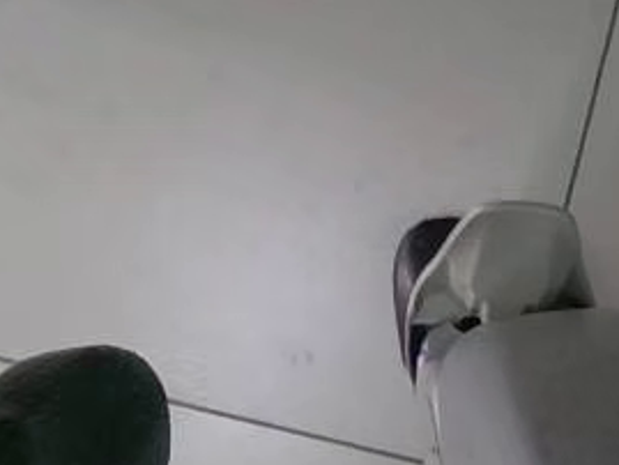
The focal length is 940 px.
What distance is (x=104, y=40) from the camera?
24.98 inches

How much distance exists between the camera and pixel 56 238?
0.63 m

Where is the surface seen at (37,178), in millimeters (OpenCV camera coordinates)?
(-178, -35, 636)

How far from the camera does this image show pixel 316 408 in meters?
0.61

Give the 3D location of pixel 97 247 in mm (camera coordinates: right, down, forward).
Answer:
(-138, 11, 629)

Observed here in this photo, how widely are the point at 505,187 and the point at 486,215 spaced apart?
0.29m

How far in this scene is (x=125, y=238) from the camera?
0.63m

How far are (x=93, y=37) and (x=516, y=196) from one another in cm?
29.4

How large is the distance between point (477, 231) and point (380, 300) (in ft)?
0.96

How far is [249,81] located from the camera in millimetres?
624

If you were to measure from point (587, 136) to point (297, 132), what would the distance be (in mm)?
186

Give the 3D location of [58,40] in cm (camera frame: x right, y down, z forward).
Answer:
(-16.3, -12.5, 63.8)

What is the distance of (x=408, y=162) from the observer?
0.61 metres

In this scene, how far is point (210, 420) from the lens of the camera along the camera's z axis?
0.62 metres

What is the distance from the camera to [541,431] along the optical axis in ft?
0.52

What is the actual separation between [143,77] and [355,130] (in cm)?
14.3

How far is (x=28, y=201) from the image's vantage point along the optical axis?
0.64 metres

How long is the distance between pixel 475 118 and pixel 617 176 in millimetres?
98
